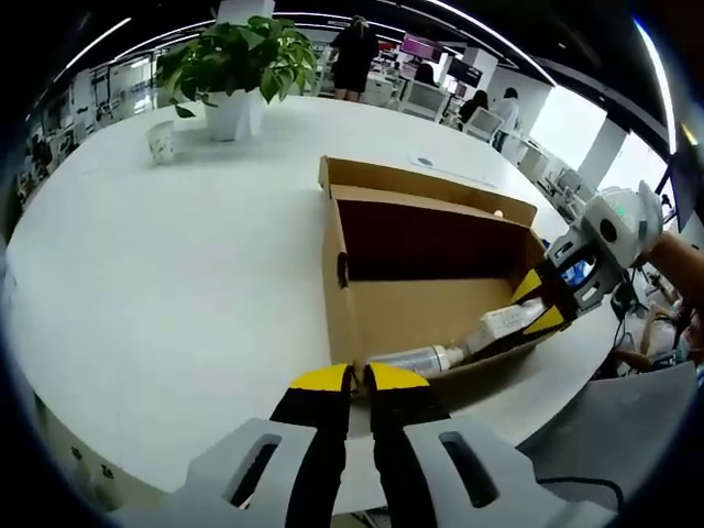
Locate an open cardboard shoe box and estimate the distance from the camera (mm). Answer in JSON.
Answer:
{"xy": [413, 308], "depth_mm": 251}

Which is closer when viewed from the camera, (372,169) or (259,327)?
(259,327)

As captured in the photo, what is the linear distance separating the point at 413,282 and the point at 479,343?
0.111m

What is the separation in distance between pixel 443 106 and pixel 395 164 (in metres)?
2.419

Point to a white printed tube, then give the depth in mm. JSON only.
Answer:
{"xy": [501, 325], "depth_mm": 184}

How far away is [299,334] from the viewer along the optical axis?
8.16 inches

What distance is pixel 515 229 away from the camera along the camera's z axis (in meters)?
0.273

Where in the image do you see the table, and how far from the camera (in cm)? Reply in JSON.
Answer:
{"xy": [165, 275], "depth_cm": 20.2}

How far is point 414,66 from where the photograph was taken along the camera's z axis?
233.1 centimetres

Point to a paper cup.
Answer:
(163, 143)

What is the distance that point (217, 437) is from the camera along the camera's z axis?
0.125 m

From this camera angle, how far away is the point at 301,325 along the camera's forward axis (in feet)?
0.702

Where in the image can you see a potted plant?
[231,61]

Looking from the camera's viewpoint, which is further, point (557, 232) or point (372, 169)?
point (557, 232)

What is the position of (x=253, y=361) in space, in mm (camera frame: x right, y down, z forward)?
(-95, 88, 180)

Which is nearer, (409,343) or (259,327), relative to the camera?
(259,327)

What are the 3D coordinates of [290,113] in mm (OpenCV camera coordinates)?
(-221, -475, 612)

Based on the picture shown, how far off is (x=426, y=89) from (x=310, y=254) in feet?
8.658

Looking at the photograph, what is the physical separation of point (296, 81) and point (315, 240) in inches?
16.97

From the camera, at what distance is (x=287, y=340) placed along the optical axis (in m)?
0.201

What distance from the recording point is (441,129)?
2.990 feet

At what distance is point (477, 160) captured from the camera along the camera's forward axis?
731 millimetres
